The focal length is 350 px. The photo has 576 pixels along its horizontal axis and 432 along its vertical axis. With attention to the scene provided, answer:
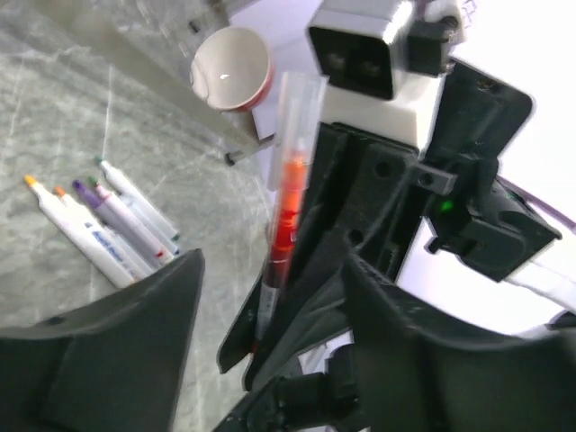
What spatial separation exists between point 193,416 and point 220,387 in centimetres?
5.2

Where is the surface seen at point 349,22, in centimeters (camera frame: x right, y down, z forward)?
(2.5, -7.9, 14.1)

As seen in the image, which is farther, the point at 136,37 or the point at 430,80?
the point at 136,37

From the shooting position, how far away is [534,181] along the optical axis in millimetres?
606

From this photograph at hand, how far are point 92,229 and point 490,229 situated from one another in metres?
0.282

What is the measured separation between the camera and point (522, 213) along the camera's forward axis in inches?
9.07

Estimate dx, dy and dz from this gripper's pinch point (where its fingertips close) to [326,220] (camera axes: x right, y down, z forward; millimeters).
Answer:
(25, -16, 21)

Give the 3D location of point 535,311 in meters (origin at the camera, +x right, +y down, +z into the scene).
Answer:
(0.437, 0.165, 0.614)

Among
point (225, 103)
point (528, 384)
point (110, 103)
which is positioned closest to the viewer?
point (528, 384)

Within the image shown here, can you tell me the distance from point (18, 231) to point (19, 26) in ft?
0.572

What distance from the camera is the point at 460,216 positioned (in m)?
0.233

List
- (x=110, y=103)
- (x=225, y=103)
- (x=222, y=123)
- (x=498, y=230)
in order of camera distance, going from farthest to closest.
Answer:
(x=225, y=103)
(x=222, y=123)
(x=110, y=103)
(x=498, y=230)

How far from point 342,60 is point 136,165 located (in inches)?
10.52

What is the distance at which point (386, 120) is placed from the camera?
171 millimetres

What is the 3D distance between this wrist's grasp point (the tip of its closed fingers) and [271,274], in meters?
0.008

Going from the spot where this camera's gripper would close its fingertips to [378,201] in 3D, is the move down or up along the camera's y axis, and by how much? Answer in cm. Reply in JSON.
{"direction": "up", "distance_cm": 2.5}

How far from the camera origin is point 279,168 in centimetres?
12.3

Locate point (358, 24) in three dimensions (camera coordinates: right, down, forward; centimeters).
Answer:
(2.9, -7.7, 13.9)

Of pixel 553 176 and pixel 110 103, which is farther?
pixel 553 176

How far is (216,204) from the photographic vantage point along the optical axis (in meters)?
0.492

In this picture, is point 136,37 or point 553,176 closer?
point 136,37

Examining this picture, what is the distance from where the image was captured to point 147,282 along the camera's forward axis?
0.344ft

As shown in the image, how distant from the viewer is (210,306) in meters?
0.395

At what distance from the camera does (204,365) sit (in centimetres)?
35.1

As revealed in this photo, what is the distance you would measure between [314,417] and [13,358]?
0.430m

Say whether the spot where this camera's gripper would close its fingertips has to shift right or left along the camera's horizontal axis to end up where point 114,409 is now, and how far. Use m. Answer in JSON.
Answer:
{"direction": "left", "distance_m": 0.032}

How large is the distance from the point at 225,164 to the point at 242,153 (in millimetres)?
33
